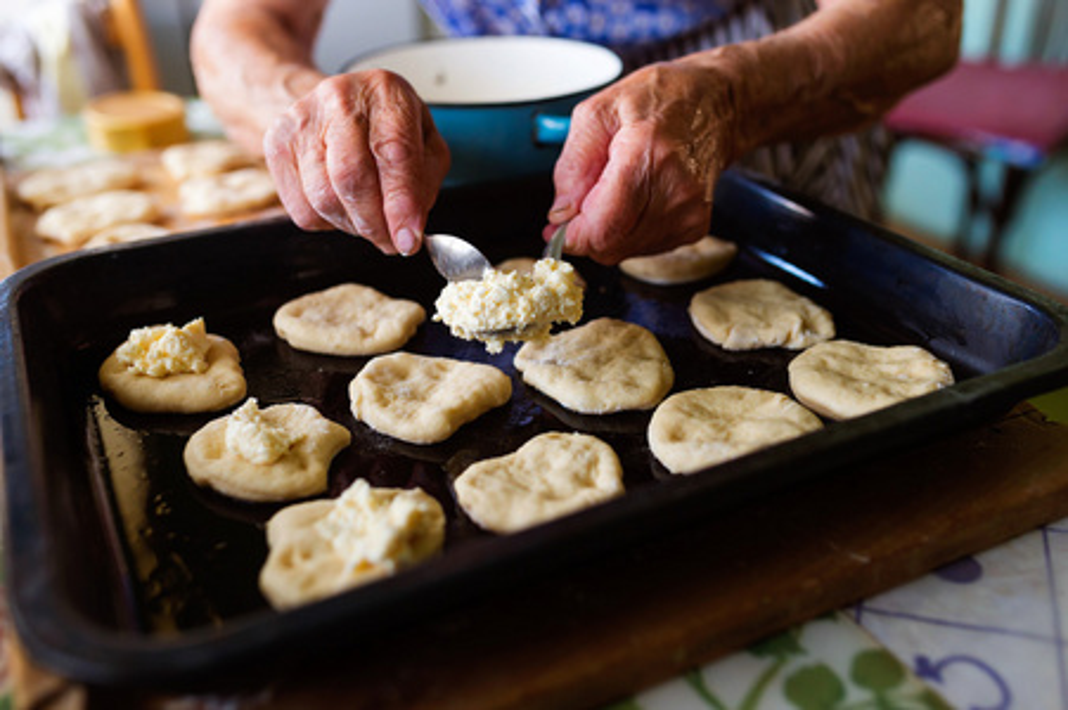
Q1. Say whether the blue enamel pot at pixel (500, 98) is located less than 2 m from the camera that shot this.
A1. yes

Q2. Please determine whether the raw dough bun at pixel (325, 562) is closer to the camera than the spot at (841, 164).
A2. yes

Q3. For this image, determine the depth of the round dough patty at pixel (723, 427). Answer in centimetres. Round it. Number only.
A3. 62

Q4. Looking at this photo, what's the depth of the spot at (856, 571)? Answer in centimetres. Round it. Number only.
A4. 53

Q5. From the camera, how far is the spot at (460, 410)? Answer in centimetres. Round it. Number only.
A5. 63

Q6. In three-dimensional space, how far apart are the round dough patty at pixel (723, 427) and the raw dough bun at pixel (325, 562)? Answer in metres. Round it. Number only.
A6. 0.21

